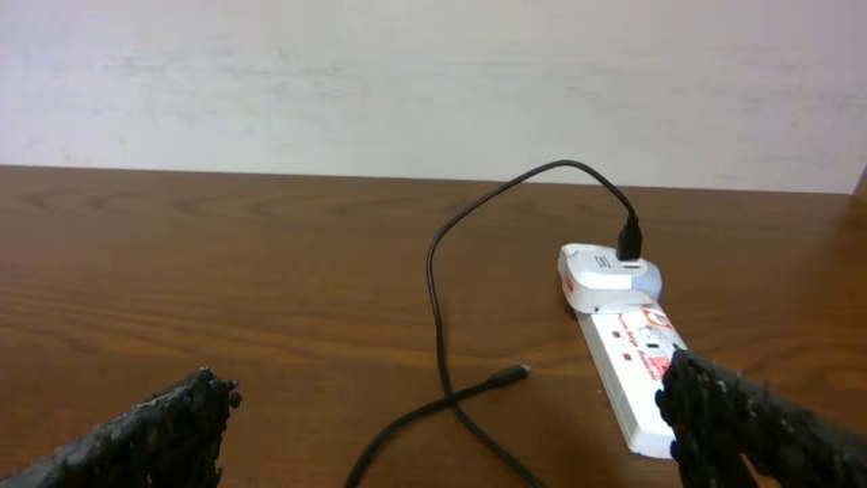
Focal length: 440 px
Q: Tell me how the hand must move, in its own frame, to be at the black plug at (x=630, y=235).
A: Right by 6.0 in, down by 2.5 in, forward by 9.3 in
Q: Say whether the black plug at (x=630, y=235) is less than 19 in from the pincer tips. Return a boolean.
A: True
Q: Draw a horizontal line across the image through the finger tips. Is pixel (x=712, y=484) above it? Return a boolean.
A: False
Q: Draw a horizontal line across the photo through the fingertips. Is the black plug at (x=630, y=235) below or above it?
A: Above
